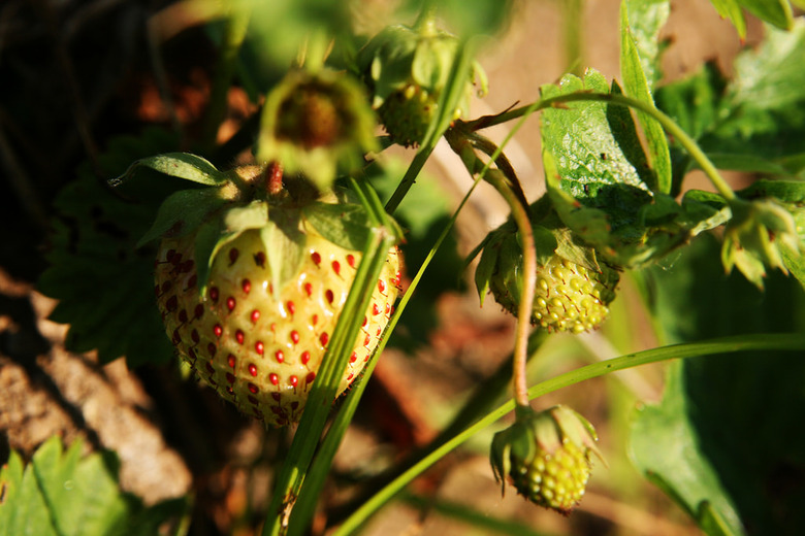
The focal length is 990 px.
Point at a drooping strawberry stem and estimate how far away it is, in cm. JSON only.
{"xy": [523, 227], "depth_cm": 9.4}
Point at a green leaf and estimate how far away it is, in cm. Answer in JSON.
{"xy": [110, 256], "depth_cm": 12.3}
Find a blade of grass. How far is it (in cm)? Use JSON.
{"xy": [356, 390], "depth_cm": 9.5}
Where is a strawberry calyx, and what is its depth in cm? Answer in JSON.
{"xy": [250, 211], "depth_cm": 9.0}
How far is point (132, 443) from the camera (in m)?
0.135
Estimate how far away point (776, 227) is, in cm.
8.8
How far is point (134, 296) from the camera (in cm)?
12.2
